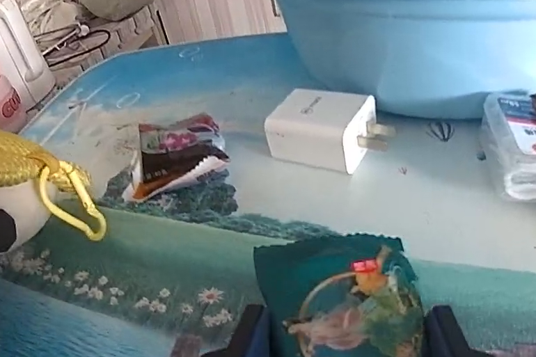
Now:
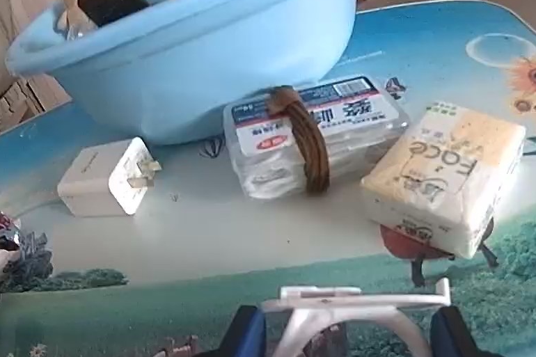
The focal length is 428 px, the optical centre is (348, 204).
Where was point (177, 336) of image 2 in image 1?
hidden
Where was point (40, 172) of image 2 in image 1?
[207, 99]
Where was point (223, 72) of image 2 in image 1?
[495, 62]
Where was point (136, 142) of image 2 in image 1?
[370, 100]
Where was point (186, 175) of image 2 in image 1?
[413, 150]
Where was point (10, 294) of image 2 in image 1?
[171, 220]
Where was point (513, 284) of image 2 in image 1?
out of view
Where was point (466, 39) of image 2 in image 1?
out of view
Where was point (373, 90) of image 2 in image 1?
out of view
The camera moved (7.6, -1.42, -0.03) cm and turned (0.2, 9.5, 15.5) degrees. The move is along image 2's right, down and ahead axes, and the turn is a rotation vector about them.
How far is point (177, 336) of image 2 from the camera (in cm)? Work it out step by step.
Match in image 1: hidden, so can't triangulate
Estimated depth ≈ 15.2 cm
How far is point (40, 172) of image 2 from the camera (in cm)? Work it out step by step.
Match in image 1: (207, 99)
Lens distortion: too large to triangulate
Estimated depth ≈ 25.9 cm
